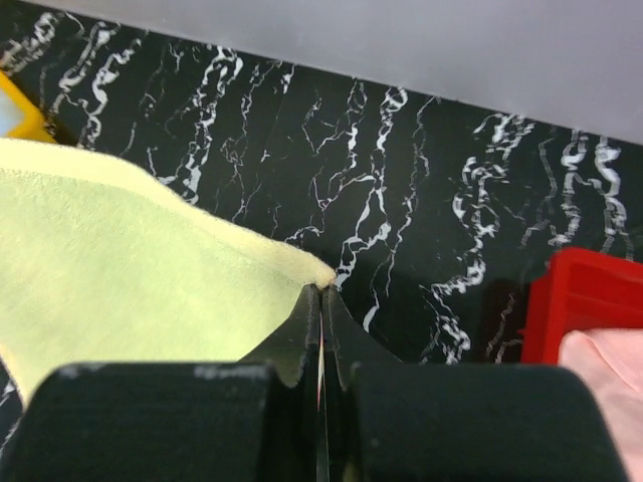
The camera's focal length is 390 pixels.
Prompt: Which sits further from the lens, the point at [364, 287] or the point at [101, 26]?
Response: the point at [101, 26]

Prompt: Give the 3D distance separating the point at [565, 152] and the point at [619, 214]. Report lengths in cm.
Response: about 9.2 cm

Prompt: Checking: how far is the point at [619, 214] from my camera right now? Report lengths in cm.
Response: about 43.8 cm

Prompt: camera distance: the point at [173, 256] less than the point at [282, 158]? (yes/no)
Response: yes

